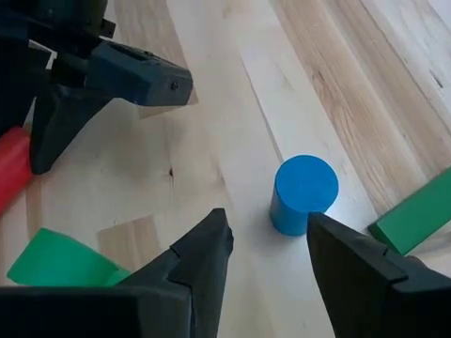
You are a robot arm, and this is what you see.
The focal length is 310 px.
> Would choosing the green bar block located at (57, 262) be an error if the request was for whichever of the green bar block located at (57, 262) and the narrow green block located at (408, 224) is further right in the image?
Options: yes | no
yes
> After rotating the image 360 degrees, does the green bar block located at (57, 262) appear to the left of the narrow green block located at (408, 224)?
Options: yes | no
yes
